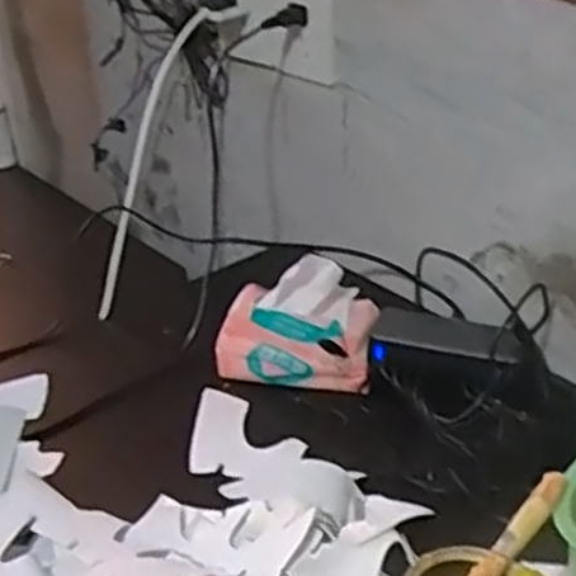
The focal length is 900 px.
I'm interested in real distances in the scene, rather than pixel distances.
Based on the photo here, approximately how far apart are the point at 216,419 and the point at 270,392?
0.062m

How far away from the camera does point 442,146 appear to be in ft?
2.746

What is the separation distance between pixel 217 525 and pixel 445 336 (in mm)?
301

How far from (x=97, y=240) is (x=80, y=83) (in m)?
0.468

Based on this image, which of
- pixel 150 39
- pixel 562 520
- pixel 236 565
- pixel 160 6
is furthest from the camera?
pixel 150 39

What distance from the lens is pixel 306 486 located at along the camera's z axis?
0.642m

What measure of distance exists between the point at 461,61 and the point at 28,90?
0.701 metres

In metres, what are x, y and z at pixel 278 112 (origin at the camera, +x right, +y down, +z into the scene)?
(-0.010, -0.189, 0.982)

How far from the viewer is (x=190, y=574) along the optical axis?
55.0 centimetres

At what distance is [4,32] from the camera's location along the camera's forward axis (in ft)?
3.953

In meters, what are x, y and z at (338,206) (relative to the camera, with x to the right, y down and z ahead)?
(0.054, -0.087, 0.973)

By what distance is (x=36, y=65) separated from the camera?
125.4cm

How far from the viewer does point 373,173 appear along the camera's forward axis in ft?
3.011

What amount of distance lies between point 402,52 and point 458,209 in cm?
15.1

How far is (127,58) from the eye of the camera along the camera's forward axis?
3.752ft

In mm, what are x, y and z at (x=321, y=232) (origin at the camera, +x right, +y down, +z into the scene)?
(38, -61, 1014)

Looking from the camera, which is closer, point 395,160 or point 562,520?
point 562,520

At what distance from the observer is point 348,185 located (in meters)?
0.949

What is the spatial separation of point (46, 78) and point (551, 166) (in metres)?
0.793

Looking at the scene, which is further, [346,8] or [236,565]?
[346,8]

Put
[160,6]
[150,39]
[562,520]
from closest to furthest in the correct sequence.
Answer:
[562,520], [160,6], [150,39]

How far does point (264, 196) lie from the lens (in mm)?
1074

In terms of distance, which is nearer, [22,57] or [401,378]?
[401,378]
